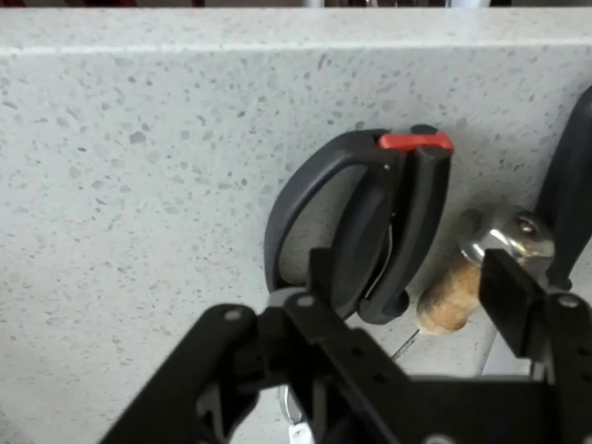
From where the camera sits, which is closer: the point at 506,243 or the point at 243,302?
the point at 506,243

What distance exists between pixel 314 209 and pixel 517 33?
0.333 ft

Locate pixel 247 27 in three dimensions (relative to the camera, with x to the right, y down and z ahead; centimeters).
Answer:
(-1.7, -6.7, 15.8)

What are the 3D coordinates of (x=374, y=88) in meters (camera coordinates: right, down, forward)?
(0.028, -0.048, 0.161)

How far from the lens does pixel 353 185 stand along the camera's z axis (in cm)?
18.5

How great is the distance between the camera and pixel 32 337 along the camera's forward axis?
22.5 cm

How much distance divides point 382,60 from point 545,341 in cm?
10.3

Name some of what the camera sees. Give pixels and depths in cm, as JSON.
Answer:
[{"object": "cork stopper", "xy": [451, 298], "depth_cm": 20.7}, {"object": "pale countertop", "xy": [139, 161], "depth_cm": 16.9}, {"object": "black scissors", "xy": [430, 203], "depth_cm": 16.7}]

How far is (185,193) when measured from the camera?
0.181 meters

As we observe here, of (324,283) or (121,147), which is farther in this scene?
(121,147)

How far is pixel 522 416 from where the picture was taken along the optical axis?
0.272ft

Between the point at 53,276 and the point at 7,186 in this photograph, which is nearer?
the point at 7,186

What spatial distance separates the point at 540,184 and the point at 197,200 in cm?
15.2

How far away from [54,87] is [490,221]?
0.166m

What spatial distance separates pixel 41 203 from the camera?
0.574 feet

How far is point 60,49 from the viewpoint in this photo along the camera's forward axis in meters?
0.141

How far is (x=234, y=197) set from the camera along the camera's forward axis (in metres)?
0.186

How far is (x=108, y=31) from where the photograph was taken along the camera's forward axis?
0.495ft
